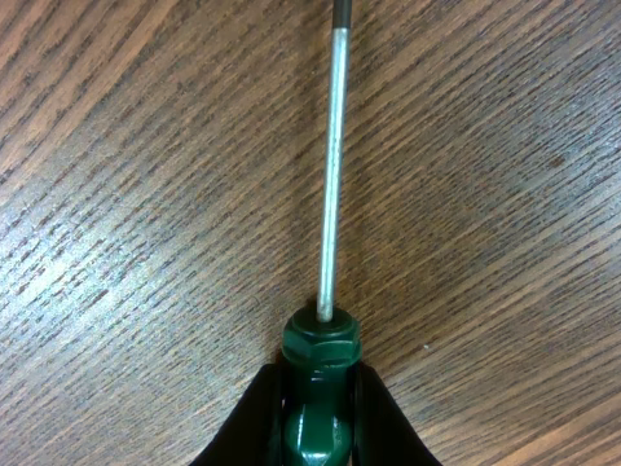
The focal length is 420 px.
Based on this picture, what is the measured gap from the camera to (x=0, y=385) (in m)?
0.103

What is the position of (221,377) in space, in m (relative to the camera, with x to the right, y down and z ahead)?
(-0.021, 0.034, 0.098)

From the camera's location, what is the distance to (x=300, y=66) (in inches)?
2.99

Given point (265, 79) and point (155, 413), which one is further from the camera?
point (155, 413)

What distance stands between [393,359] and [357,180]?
42 millimetres

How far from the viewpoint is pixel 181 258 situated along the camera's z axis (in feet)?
0.293

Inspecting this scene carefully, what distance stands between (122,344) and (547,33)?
107 millimetres

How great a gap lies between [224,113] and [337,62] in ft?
0.075

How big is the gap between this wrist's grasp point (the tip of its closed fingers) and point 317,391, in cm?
1.2

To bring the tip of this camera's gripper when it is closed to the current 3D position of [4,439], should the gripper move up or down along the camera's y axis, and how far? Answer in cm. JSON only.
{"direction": "down", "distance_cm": 1.9}

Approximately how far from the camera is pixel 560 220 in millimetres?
82

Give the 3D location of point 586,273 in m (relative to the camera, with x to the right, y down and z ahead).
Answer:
(0.057, 0.008, 0.085)

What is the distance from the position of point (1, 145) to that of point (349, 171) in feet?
0.228

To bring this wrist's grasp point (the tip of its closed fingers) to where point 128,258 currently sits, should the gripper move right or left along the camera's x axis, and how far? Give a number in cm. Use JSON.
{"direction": "left", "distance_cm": 4.0}

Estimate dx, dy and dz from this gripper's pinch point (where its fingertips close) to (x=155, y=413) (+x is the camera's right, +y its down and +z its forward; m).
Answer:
(-0.039, 0.010, 0.008)

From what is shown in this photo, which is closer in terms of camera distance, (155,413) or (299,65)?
(299,65)

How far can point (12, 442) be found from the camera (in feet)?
0.356

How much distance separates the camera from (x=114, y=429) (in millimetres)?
105

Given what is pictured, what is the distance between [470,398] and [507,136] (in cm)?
5.9

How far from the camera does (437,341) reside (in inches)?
3.62

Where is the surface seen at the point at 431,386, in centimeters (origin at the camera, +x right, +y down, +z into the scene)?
(2.8, 3.5, 9.6)

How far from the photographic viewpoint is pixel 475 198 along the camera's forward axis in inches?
3.22

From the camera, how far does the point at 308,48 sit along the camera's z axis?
7.5 cm
